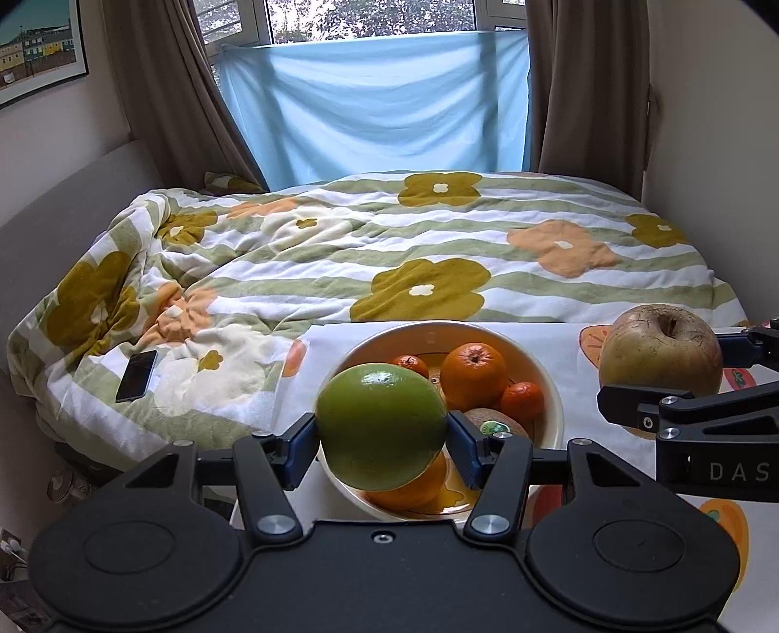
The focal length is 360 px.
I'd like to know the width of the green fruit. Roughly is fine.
Approx. 5cm

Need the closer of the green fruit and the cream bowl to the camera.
The green fruit

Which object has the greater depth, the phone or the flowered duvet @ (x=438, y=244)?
The flowered duvet

